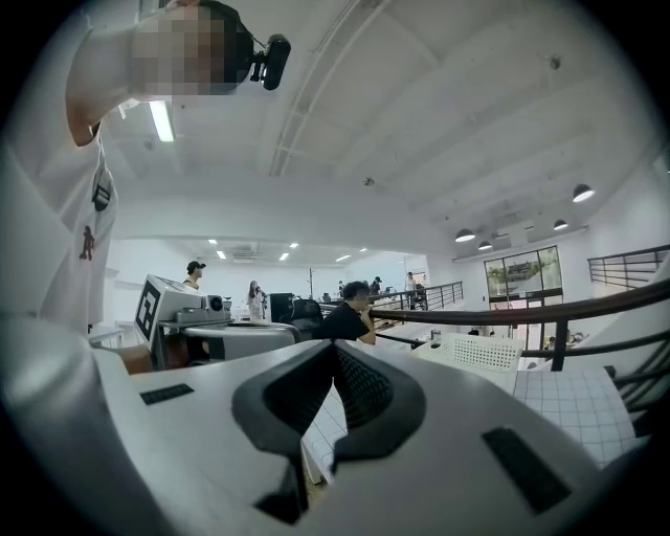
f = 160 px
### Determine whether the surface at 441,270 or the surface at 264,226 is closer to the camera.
the surface at 264,226

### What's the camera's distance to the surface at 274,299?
around 7.1 feet

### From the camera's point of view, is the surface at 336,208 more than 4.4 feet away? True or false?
true

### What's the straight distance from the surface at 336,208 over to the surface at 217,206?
around 7.3 feet

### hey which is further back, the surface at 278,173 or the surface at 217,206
the surface at 278,173

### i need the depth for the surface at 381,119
around 5.9 feet

